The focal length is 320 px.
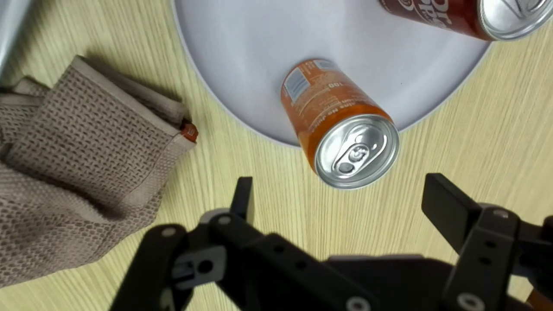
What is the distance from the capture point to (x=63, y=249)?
0.265 metres

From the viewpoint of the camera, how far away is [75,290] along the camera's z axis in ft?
1.144

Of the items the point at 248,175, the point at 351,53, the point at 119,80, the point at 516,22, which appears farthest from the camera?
the point at 248,175

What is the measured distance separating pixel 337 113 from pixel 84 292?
1.159ft

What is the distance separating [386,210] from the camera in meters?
0.380

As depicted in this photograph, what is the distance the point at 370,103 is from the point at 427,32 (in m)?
0.129

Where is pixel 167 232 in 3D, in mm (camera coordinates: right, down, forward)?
(-37, 27, 104)

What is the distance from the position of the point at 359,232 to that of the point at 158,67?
0.294 meters

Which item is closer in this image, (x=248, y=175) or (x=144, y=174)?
(x=144, y=174)

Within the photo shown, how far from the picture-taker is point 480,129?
34.1 centimetres

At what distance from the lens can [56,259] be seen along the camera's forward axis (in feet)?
0.881

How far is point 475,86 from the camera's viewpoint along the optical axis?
0.311 m

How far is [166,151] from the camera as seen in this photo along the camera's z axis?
249 mm

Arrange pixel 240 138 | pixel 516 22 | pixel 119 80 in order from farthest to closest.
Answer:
pixel 240 138 → pixel 119 80 → pixel 516 22

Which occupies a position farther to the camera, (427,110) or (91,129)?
(427,110)

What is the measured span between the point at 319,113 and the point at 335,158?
0.094ft

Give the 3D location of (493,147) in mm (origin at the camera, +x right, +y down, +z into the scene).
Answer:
(244, -5, 359)

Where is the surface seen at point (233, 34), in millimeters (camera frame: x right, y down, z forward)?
(-34, -88, 237)

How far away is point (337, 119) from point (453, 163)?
24.8cm

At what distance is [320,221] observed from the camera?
36.7cm

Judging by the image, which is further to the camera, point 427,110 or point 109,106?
point 427,110

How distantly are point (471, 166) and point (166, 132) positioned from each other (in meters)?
0.337

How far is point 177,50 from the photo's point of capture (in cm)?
23.9
